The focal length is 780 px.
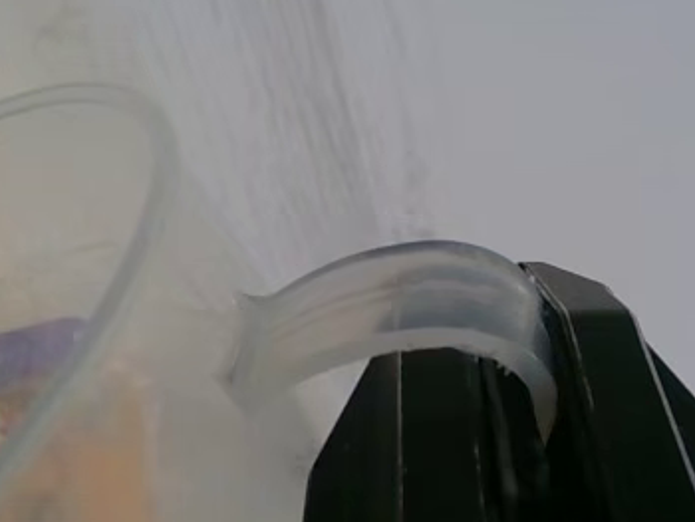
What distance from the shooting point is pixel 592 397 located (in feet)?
0.206

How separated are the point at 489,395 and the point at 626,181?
47.6 centimetres

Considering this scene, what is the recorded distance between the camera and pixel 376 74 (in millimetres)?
534

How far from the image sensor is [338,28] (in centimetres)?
52.8

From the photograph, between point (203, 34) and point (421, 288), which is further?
point (203, 34)

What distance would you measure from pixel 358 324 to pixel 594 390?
0.89 inches

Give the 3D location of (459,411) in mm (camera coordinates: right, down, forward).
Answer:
(9, 13, 64)

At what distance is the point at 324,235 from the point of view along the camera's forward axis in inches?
22.94

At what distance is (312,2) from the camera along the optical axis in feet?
1.729

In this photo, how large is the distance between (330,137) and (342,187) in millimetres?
37

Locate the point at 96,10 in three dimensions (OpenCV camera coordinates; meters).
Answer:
(-0.170, -0.169, 0.546)

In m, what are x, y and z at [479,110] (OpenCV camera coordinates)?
(0.089, -0.101, 0.525)

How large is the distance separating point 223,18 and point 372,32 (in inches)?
4.06

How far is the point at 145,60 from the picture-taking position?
1.825 ft

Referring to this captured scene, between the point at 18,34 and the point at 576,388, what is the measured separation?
0.562 meters

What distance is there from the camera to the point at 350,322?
7.4cm

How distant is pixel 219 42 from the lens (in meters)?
0.549

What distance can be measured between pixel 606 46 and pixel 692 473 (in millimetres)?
468

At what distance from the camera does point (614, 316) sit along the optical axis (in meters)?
0.072
